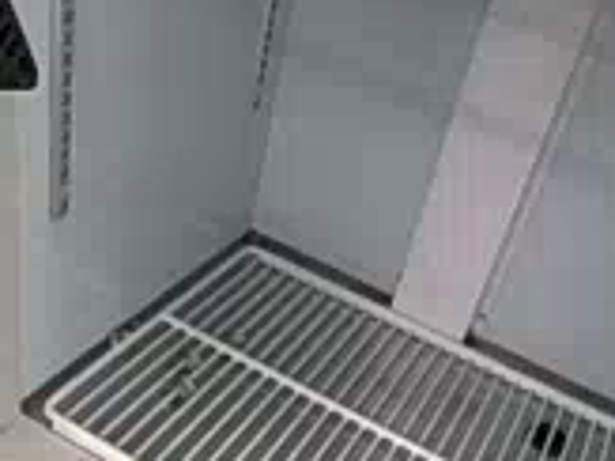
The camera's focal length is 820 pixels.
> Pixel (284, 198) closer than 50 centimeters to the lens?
Nope
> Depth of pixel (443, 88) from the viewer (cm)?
Somewhere near 77 centimeters.
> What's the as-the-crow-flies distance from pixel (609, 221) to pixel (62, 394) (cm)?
About 51 centimeters, straight-line.
